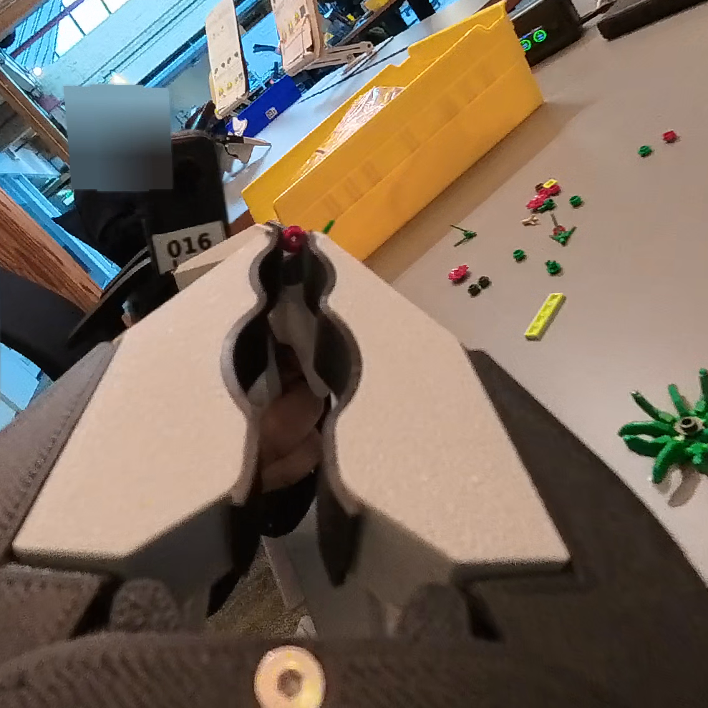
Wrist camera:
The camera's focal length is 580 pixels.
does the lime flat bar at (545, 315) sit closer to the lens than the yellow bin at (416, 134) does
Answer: Yes
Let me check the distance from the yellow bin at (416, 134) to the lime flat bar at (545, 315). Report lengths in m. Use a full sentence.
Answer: The distance of the yellow bin at (416, 134) from the lime flat bar at (545, 315) is about 0.271 meters.
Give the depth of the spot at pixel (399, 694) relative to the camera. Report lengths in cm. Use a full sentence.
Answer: Seen from the camera, the spot at pixel (399, 694) lies at a depth of 5.4 centimeters.
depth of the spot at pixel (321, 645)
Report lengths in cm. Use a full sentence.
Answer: In camera coordinates, the spot at pixel (321, 645) has a depth of 5.6 centimeters.
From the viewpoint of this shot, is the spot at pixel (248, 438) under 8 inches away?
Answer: Yes
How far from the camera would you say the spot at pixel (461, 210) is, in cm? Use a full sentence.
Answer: From the viewpoint of this photo, the spot at pixel (461, 210) is 49.5 centimeters away.
